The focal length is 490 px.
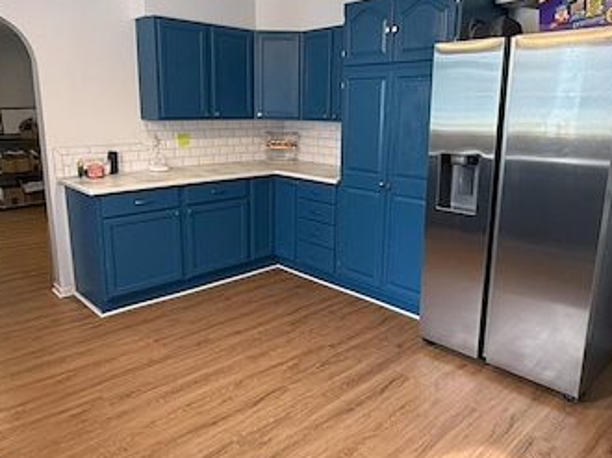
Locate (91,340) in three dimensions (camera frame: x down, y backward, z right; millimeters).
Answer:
(671, -3025, -1308)

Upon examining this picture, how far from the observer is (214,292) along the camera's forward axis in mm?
3801

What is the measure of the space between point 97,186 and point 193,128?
1.19 meters

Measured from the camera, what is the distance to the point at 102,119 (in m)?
3.68

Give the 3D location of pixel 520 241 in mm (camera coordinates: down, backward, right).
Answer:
(58, -2431, 1078)

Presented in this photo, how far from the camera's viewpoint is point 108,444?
83.6 inches

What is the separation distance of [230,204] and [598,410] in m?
2.74

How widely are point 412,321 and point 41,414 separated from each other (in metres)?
2.19

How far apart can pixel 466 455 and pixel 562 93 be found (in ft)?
5.39

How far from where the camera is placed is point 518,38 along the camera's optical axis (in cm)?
227

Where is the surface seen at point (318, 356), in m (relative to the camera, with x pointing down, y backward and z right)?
(0.73, -2.82, 0.07)

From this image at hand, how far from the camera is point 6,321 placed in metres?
3.28

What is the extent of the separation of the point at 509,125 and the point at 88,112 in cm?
291

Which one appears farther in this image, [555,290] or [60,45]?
[60,45]

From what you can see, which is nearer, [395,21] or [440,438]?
[440,438]

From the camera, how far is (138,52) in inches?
147

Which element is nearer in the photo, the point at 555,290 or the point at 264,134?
the point at 555,290

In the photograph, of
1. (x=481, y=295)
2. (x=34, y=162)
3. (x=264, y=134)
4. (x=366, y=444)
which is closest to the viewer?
(x=366, y=444)

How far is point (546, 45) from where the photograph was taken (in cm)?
218

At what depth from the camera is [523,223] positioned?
2.40 meters

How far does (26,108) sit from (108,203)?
19.4 feet

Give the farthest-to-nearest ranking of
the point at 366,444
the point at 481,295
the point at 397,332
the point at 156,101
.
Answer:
the point at 156,101
the point at 397,332
the point at 481,295
the point at 366,444

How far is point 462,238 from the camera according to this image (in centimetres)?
266
